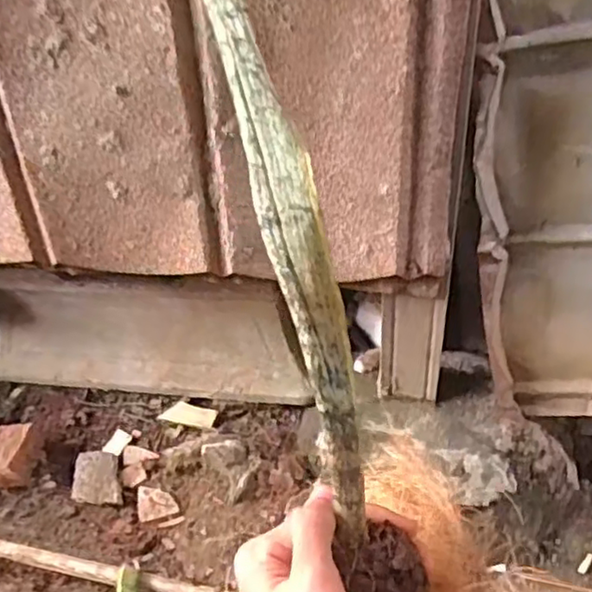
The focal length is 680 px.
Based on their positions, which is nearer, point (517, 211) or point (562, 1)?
point (562, 1)

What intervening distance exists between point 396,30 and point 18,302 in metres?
0.72

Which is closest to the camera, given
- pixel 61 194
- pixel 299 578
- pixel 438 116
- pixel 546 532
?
pixel 299 578

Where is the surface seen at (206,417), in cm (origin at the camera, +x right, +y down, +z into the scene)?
(-12.6, 17.5, 96.1)

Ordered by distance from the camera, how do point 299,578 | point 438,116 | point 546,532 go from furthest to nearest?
1. point 546,532
2. point 438,116
3. point 299,578

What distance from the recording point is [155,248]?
75.5 cm

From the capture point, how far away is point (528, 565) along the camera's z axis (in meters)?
0.80

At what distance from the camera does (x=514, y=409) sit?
2.818 ft

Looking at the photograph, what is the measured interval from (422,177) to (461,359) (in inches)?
13.87

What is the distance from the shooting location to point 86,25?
0.64 m

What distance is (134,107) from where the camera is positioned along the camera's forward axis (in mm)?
666

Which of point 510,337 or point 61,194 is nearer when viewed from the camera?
point 61,194

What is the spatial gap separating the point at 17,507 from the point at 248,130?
80.3cm

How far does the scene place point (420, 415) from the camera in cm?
86.9

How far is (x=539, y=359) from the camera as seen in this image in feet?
2.77

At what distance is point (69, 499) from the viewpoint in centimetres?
90.9

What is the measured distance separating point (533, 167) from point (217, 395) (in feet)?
1.71

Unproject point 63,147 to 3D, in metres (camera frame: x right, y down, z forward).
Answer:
(-0.227, -0.143, 0.695)

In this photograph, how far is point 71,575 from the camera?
0.83m

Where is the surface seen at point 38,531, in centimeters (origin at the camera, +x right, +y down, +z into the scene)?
(-34.1, 31.2, 88.5)

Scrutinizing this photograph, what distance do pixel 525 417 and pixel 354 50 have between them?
1.680ft

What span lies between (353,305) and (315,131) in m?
0.37

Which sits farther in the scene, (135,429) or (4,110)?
(135,429)
